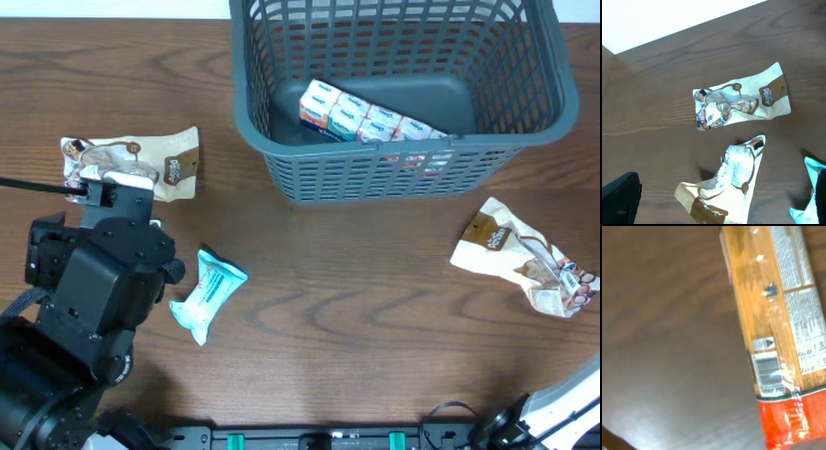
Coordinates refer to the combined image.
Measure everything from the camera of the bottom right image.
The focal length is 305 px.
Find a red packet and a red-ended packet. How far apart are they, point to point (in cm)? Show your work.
Red packet: at (777, 299), depth ≈ 29.1 cm
Red-ended packet: at (777, 318), depth ≈ 29.2 cm
Gap in the image plane ≈ 1.8 cm
Depth gap = 29.2 - 29.1 = 0.1 cm
Distance = √(gap in the image plane² + depth gap²) = √(1.8² + 0.1²) = 1.8 cm
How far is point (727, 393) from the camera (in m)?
0.33
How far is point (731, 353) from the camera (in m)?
0.33
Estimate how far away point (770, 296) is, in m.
0.29
